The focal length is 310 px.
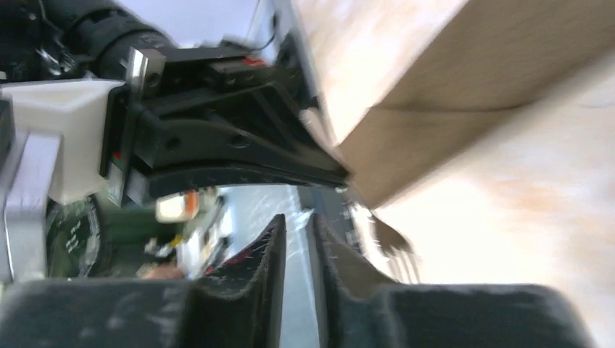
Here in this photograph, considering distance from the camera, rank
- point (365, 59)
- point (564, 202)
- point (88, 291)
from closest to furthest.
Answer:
point (88, 291) → point (564, 202) → point (365, 59)

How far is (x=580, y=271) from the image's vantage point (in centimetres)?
17.2

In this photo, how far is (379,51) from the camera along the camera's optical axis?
326mm

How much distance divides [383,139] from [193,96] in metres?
0.178

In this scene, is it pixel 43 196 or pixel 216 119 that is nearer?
pixel 43 196

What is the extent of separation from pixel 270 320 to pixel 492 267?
201 millimetres

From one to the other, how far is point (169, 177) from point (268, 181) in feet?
0.184

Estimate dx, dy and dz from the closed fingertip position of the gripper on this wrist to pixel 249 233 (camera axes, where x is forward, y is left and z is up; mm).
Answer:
(530, 121, -103)

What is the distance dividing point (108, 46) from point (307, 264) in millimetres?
358

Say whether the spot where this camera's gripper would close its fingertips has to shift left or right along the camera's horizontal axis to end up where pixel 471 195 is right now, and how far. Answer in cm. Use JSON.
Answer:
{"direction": "right", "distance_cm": 12.5}

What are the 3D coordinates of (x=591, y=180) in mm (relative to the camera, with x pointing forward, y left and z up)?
(169, -155, -3)

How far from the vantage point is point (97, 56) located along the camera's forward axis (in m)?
0.157

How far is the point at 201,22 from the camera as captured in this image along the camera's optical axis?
691 millimetres

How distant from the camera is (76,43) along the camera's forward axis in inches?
6.38

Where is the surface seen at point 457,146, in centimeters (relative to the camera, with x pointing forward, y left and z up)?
(22.3, -10.8, 2.2)

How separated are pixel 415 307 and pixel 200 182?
5.78 inches

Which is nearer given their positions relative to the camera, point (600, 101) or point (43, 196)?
point (43, 196)

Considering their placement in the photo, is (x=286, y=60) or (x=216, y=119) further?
(x=286, y=60)

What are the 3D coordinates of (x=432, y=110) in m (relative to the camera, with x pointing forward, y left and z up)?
(0.232, -0.093, 0.049)

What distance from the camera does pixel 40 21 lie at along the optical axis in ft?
0.517

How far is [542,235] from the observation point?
0.189 meters

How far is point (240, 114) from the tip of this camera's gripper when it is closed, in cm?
7.2

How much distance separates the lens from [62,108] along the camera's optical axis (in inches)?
4.55

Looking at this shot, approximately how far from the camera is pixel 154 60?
127 mm

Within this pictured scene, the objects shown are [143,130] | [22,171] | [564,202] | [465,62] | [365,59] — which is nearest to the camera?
[22,171]

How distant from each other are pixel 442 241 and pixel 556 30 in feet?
0.521

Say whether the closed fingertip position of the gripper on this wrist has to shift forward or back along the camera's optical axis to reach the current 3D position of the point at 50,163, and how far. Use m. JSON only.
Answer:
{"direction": "back", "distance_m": 0.041}
